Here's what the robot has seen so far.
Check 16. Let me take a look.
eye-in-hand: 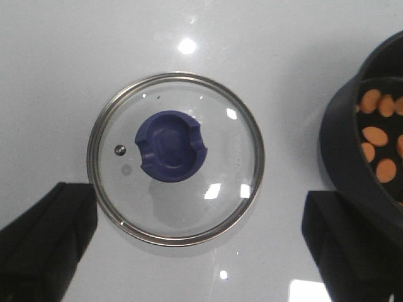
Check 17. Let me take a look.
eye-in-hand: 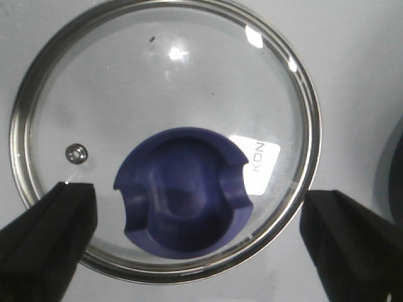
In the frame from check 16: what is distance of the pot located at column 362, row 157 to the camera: ~22.7 cm.
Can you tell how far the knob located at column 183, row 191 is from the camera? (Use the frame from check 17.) ~13.4 cm.
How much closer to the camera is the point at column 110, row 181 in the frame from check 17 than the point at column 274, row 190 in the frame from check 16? 11.7 cm.
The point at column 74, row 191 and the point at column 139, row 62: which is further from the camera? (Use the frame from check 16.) The point at column 139, row 62.
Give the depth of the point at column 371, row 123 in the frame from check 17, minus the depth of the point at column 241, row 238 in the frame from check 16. -8.6 cm.
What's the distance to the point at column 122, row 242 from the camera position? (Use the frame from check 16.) ~28.9 cm.
